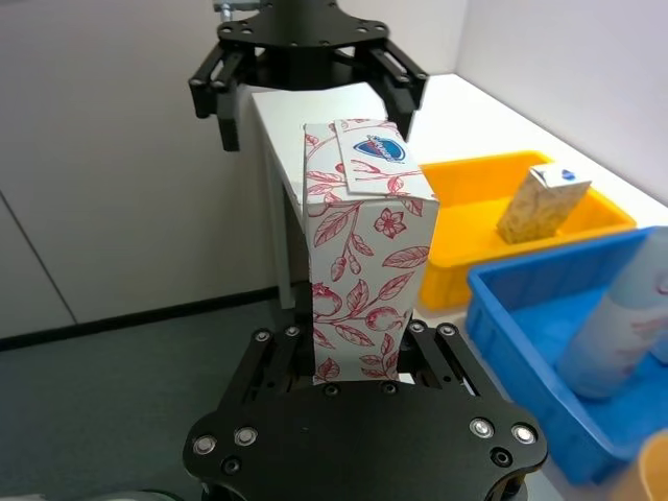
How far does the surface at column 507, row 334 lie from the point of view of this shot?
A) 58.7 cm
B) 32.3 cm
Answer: B)
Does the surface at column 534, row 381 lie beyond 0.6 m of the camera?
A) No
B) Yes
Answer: A)
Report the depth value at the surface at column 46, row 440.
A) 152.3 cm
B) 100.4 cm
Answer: B)
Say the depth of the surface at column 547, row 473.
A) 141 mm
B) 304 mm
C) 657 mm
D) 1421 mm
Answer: B)
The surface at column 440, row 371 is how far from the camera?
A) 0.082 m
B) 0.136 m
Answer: B)
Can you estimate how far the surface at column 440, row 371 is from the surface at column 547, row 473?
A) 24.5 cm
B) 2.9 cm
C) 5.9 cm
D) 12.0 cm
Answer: A)
